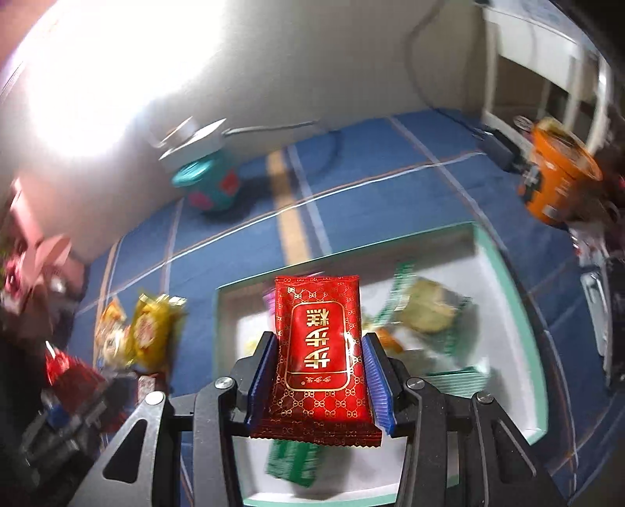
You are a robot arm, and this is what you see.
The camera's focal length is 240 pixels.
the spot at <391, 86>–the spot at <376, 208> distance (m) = 0.273
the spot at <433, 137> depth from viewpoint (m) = 0.325
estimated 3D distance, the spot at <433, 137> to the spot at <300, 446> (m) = 0.459
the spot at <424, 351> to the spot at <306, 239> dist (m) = 0.178
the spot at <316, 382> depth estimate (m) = 0.095
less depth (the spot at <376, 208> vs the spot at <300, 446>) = spot at <300, 446>
